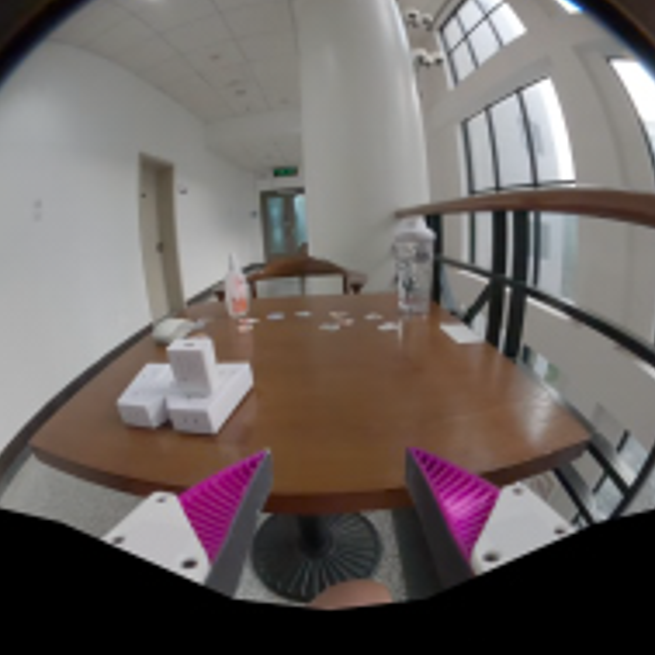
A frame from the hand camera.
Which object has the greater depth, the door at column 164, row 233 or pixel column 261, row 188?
pixel column 261, row 188
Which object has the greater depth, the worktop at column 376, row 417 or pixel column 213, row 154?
pixel column 213, row 154
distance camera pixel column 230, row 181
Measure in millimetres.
That's 5689 mm.
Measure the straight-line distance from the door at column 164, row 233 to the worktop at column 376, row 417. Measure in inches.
Approximately 158.7 in.
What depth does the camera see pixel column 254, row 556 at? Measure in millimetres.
The depth is 734 mm.
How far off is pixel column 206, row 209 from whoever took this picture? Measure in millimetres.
Approximately 4580 mm.
